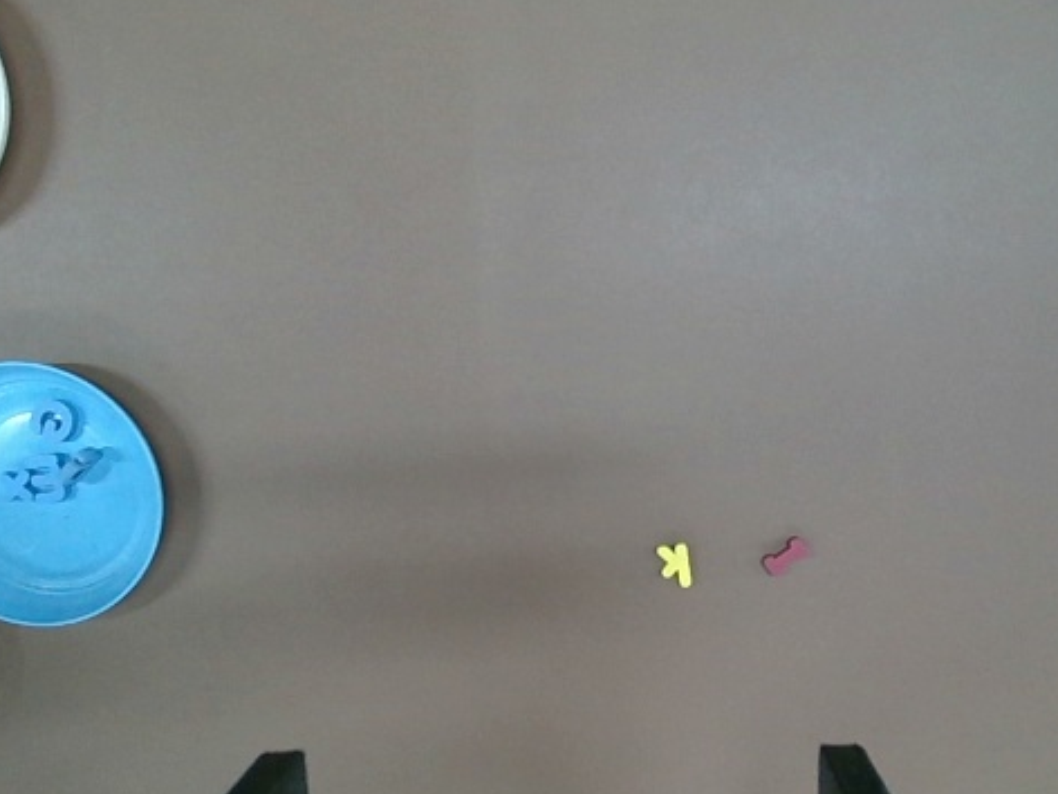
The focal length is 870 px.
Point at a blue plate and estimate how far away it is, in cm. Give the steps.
Pixel: (30, 487)
Opposite edges: (31, 364), (31, 624)
Size in the image = 624 − 364 = 260 px
Real size ≈ 19.7 cm
Distance = focal length × real size ÷ size in the image = 870 × 19.7 ÷ 260 = 65.9 cm
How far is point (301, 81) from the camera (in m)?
0.60
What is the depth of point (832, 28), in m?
0.59
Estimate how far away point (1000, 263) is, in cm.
61.3
